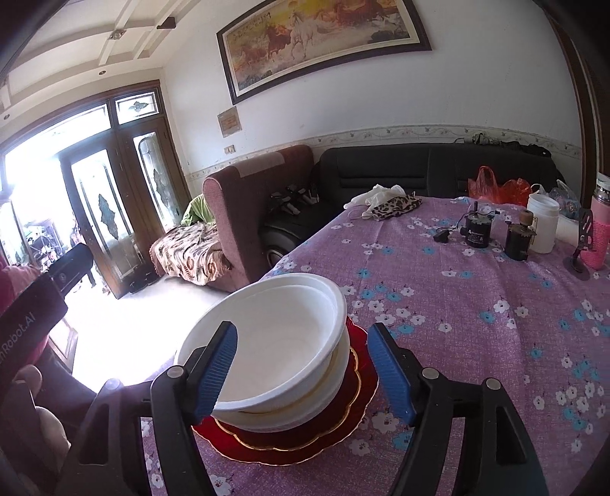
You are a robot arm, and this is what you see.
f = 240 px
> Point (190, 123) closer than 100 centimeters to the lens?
Nope
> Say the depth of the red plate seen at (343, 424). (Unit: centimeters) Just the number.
16.2
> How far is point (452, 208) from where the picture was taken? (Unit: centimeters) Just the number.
53.5
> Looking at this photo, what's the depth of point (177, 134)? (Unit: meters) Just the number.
2.583
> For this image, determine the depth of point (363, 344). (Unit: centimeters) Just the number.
22.6
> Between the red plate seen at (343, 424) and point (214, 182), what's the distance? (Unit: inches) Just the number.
51.1
